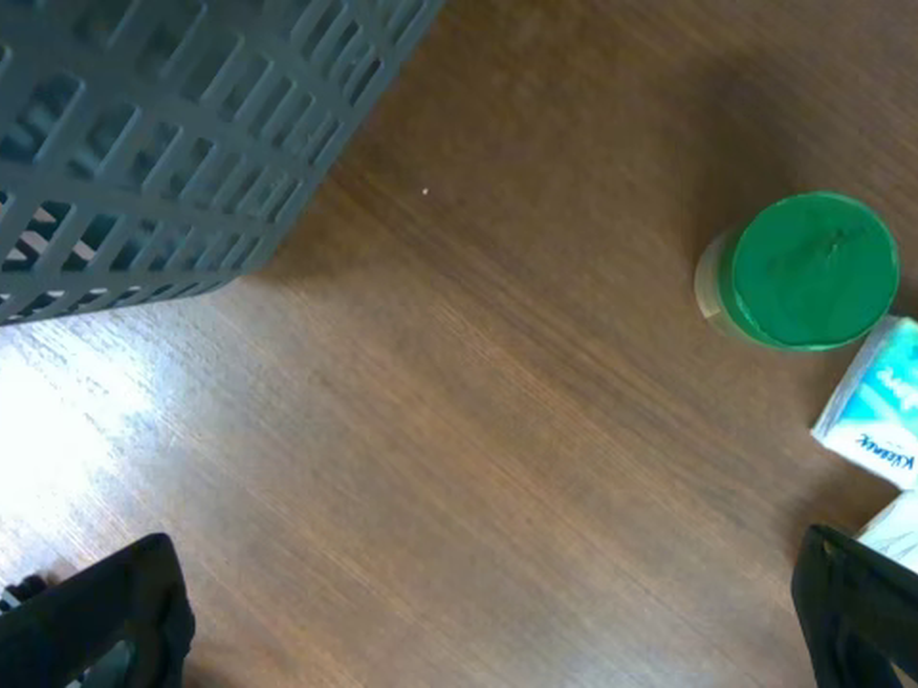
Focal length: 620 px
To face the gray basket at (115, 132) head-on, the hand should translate 114 mm to the left and 48 mm up.
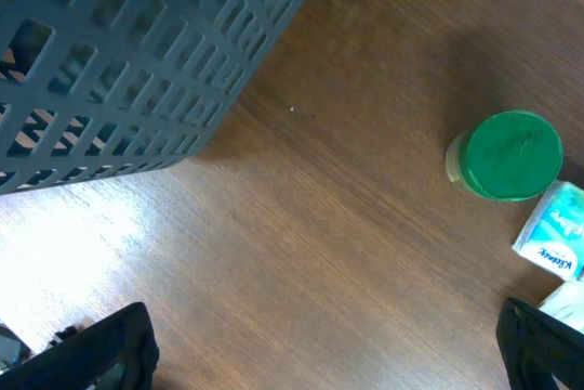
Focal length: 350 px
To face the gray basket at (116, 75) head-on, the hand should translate 113 mm to the left and 48 mm up.
